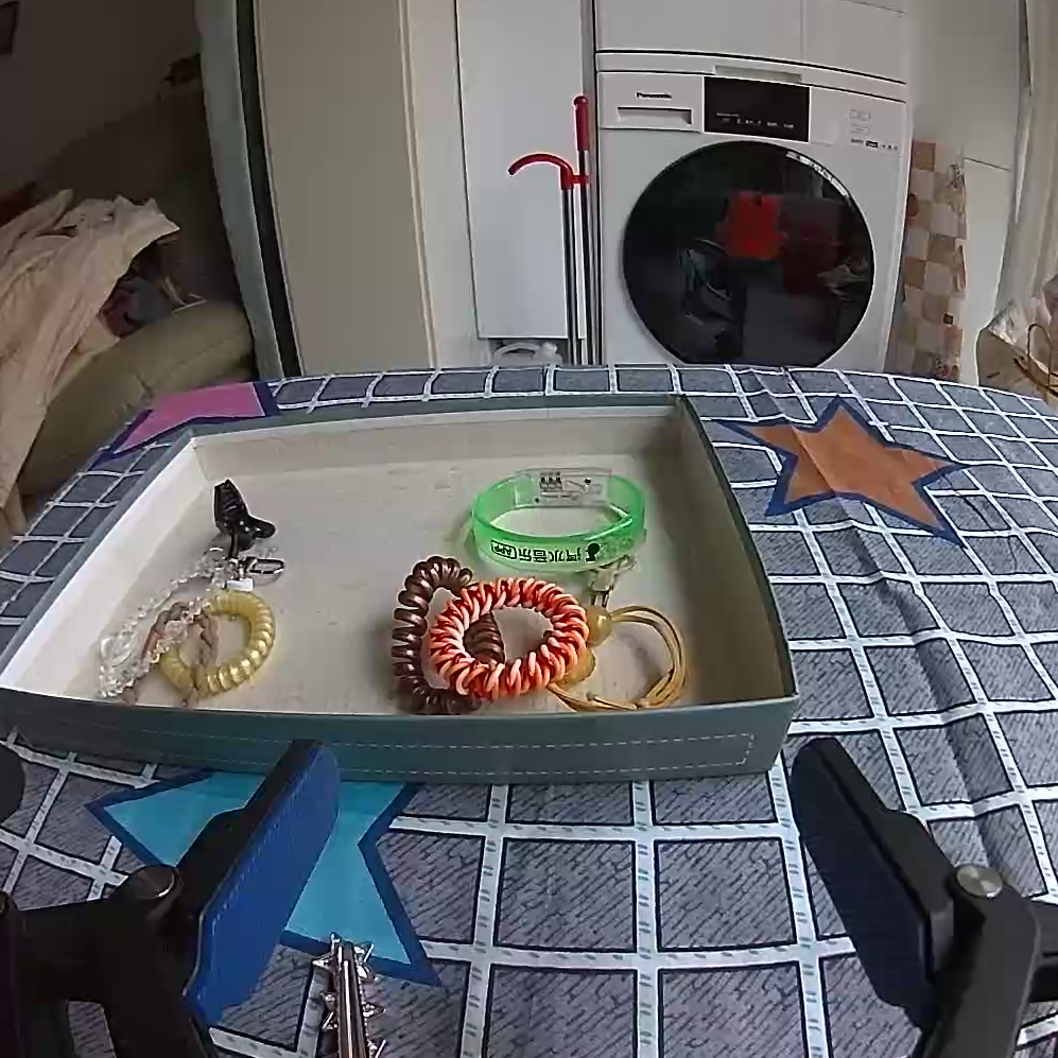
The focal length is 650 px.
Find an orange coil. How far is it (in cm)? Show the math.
Pixel: (558, 652)
Opposite edges: (429, 653), (585, 620)
Span in pixels = sqrt((585 - 429)**2 + (653 - 620)**2) = 159 px
True span ~ 5.3 cm
Distance = focal length * true span / span in pixels = 650 * 5.3 / 159 = 21.7 cm
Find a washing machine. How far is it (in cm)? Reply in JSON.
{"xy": [752, 196], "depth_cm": 103.7}
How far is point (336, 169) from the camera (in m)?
0.852
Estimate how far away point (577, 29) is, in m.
0.899
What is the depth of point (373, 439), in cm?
34.8
